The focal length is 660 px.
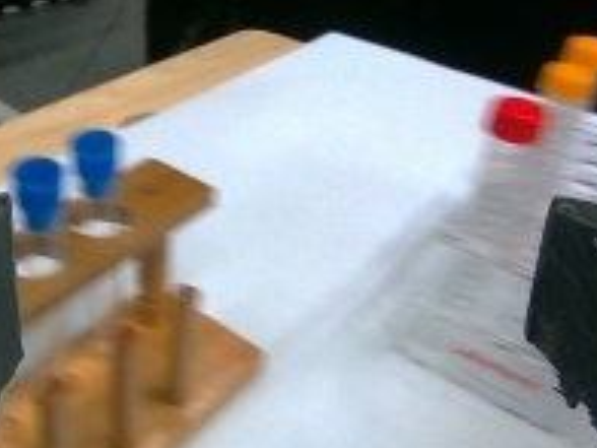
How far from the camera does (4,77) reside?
74.56 inches

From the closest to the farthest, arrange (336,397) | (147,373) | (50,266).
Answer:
(50,266) → (147,373) → (336,397)

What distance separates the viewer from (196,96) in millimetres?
522

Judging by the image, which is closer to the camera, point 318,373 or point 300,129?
point 318,373

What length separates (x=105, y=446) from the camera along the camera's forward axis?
240mm

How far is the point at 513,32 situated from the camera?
3.571ft

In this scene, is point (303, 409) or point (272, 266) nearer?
point (303, 409)

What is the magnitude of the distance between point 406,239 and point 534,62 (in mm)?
790

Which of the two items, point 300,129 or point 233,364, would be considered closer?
point 233,364

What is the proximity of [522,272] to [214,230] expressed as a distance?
17.6 centimetres

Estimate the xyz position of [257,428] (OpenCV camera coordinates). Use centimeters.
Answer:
(-1.8, 8.4, 27.5)

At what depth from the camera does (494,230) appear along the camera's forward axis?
0.921 ft

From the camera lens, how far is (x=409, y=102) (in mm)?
559

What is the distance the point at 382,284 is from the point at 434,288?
0.091 ft

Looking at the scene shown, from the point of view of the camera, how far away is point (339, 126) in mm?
508

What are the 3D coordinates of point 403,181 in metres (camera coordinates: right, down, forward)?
(0.068, -0.029, 0.452)

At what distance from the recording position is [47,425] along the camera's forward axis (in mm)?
190

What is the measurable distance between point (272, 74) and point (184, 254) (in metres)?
0.260

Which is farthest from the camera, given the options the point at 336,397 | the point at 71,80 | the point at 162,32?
the point at 71,80

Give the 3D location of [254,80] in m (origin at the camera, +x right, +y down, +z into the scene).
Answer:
(-0.039, -0.122, 0.560)

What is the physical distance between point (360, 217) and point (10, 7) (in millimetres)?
2266

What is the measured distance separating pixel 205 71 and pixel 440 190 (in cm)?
26.9

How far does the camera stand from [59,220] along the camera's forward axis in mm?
199
